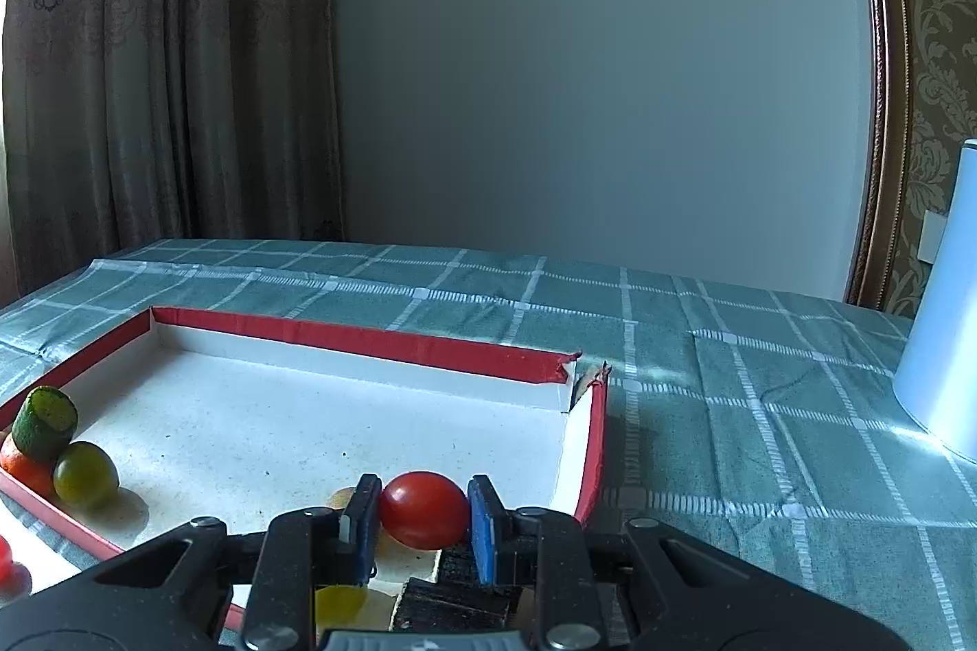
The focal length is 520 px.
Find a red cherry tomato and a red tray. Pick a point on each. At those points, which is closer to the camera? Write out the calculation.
Red cherry tomato: pixel (423, 510), depth ≈ 12.0 cm
Red tray: pixel (360, 339), depth ≈ 31.9 cm
Compare the depths: 12.0 < 31.9
Answer: red cherry tomato
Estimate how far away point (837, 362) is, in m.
0.341
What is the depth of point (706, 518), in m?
0.211
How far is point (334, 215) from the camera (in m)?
1.359
